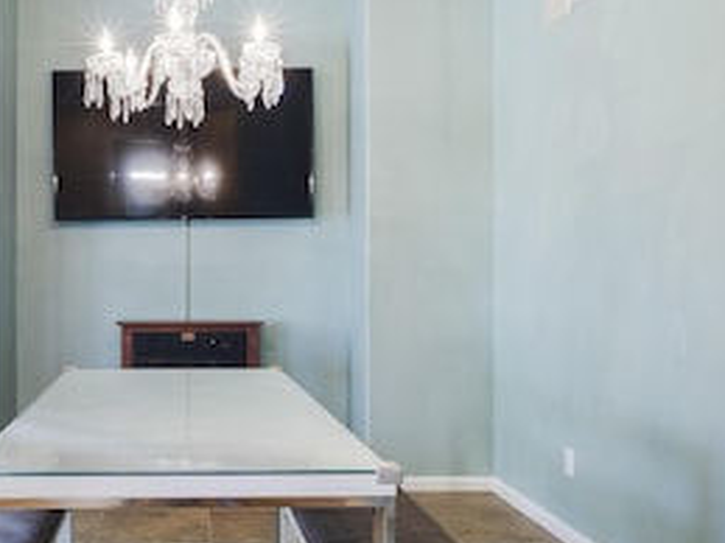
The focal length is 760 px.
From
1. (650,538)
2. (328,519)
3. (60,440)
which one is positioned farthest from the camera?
(650,538)

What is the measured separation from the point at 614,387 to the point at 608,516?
502mm

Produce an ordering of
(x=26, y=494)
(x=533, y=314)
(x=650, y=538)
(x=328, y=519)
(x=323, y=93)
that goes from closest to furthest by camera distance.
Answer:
(x=26, y=494), (x=328, y=519), (x=650, y=538), (x=533, y=314), (x=323, y=93)

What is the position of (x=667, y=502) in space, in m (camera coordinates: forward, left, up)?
(2.88, -0.97, -0.77)

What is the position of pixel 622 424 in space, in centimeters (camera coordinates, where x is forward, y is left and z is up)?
(315, -92, -56)

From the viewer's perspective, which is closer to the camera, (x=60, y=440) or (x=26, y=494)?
(x=26, y=494)

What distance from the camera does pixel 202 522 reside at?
11.4 ft

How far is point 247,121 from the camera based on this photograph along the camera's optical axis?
436 centimetres

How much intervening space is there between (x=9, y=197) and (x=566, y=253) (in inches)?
113

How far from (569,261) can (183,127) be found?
7.07ft

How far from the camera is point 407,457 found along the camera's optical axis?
4212 millimetres

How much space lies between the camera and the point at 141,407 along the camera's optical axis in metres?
1.98

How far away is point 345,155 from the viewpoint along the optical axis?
4599mm

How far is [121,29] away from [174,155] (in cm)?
85

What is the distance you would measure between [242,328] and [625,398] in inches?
77.1

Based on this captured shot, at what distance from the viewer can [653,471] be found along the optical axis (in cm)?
296

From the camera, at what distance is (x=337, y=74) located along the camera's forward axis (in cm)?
460

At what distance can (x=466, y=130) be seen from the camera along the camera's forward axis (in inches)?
168

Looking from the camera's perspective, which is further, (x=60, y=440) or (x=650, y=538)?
(x=650, y=538)

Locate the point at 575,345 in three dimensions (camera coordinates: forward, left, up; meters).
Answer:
(3.50, -0.84, -0.31)

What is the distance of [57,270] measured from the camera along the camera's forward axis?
4.24 meters

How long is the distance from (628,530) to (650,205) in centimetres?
119

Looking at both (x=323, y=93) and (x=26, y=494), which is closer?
(x=26, y=494)
